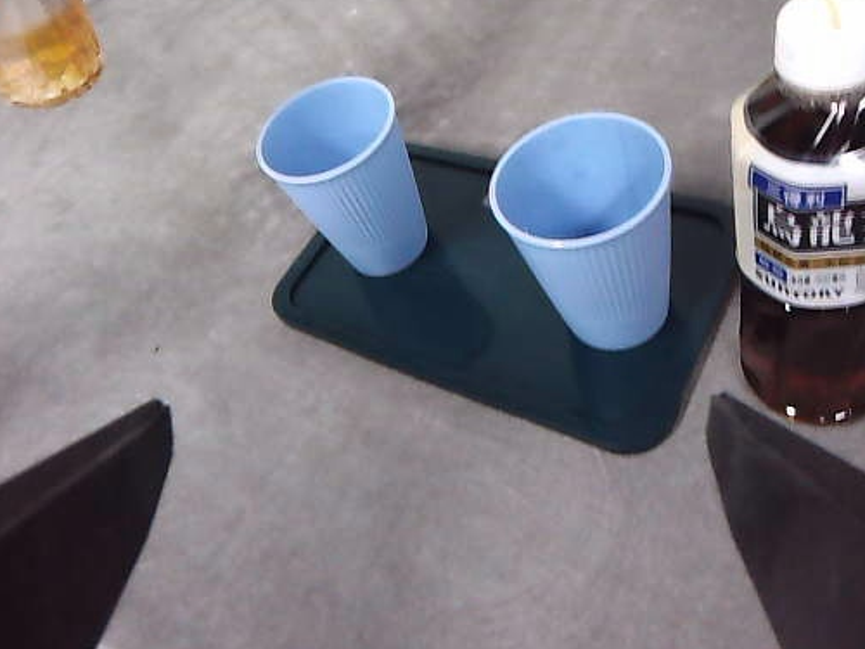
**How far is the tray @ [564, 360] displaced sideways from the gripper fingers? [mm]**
67 mm right.

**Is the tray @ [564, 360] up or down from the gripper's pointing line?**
Down.

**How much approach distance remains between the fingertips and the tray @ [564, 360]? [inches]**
10.3 in.

